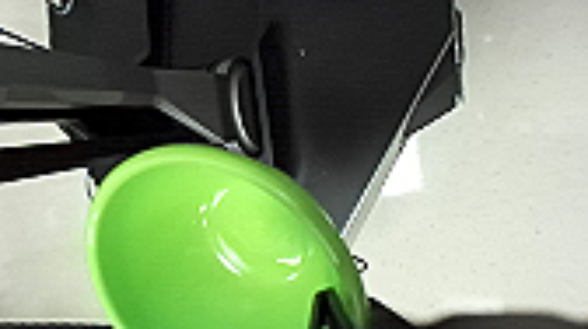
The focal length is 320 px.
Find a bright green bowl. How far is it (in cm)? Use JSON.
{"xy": [211, 246], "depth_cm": 17.3}
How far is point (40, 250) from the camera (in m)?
1.217
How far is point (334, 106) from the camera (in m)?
0.397
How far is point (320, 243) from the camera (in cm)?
14.0
